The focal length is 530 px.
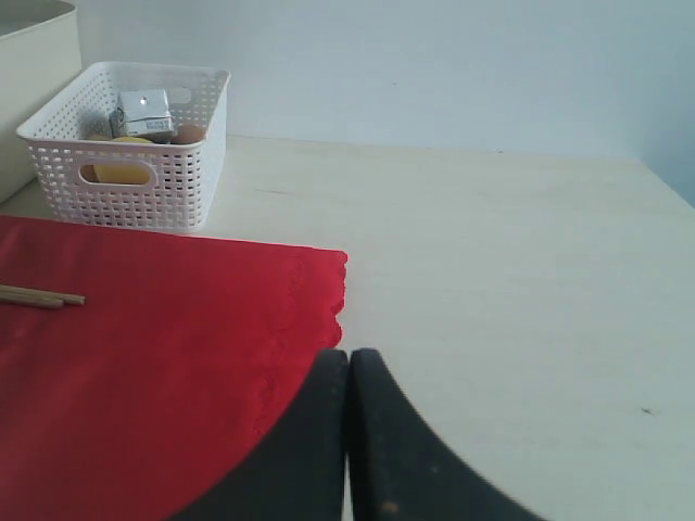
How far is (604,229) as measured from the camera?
549 mm

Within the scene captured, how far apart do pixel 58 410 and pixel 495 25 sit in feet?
1.84

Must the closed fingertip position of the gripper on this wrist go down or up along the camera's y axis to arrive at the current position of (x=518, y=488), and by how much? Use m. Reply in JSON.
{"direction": "down", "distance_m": 0.105}

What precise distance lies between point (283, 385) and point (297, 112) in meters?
0.41

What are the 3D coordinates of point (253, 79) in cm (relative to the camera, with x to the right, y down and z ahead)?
(-10.9, -19.1, 64.0)

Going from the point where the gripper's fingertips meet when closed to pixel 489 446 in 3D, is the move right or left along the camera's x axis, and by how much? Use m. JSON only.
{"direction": "right", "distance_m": 0.085}

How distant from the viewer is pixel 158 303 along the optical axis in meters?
0.39

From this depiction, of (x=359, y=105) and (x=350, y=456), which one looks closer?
(x=350, y=456)

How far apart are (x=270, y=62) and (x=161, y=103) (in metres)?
0.15

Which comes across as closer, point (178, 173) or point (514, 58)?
point (178, 173)

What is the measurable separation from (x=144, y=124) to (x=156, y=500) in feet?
1.20

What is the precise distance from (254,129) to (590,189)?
0.41 meters

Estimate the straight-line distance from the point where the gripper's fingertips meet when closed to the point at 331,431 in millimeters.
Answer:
38

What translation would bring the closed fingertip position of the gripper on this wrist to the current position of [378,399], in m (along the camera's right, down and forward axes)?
(0.004, -0.006, -0.028)

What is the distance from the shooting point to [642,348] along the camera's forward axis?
1.326 ft

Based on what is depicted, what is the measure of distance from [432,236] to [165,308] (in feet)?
0.83

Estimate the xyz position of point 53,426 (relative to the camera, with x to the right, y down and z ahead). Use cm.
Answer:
(-16.3, 10.4, 30.2)

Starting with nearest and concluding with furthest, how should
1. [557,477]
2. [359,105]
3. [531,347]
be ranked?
1. [557,477]
2. [531,347]
3. [359,105]

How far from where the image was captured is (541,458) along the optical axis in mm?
317

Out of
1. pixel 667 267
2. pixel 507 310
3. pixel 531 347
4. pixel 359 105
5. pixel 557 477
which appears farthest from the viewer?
pixel 359 105

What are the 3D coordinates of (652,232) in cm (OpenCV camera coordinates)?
(31.3, -0.7, 55.0)

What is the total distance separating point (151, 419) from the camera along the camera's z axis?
0.31 metres

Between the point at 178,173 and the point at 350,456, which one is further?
the point at 178,173

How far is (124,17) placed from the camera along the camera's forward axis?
60.1 centimetres

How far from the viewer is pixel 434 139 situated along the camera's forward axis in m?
0.68

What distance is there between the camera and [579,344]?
403mm

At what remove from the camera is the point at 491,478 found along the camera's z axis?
304 millimetres
